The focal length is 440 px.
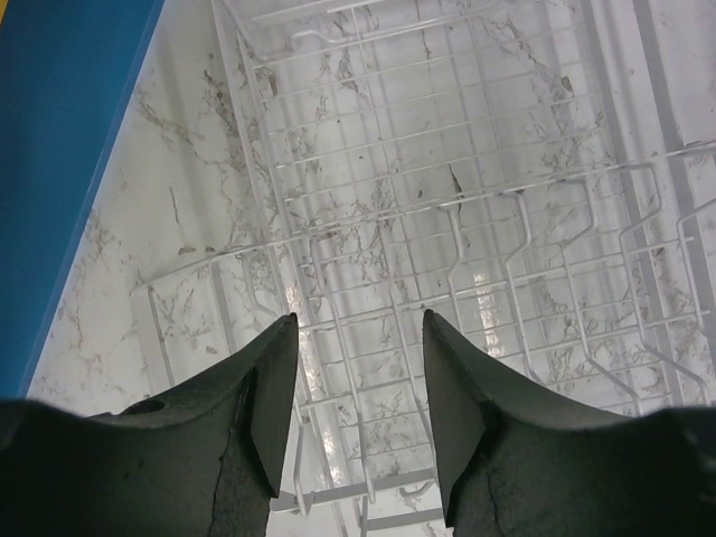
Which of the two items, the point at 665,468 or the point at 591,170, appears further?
the point at 591,170

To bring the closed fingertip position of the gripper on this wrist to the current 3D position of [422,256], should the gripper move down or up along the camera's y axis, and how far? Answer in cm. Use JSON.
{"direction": "up", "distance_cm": 3.0}

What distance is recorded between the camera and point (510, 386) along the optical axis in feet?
0.281

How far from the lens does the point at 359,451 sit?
0.390 meters

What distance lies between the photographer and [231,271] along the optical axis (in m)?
0.387

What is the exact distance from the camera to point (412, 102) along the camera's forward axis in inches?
14.78

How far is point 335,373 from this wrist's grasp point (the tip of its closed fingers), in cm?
25.0

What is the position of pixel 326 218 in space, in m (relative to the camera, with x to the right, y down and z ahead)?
(-0.033, -0.045, 0.382)

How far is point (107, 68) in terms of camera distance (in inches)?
14.68

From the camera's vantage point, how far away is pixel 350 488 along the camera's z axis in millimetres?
392

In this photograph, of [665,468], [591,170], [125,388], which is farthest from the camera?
[125,388]

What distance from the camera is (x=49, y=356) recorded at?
1.303 feet

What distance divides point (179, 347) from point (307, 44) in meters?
0.289

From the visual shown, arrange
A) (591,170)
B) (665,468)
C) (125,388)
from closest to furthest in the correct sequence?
(665,468) < (591,170) < (125,388)

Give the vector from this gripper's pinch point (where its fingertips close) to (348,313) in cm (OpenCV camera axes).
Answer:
(-1.2, 2.0, 23.6)

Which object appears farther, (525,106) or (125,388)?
(125,388)

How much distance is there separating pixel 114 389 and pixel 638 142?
0.510 metres

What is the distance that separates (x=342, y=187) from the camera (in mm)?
380

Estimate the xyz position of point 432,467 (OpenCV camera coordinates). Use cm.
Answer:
(6.0, 17.5, 38.8)

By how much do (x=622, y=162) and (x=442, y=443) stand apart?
35.3 cm

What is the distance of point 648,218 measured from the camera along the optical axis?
14.61 inches

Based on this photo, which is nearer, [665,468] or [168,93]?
[665,468]

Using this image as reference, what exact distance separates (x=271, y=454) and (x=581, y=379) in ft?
1.149

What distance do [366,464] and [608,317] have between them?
24.7 cm

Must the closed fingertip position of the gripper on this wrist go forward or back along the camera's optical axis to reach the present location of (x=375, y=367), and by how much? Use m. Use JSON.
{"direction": "forward", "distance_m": 0.237}

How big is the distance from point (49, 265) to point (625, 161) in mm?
508

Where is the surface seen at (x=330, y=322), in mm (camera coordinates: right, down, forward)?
(-30, 46, 384)
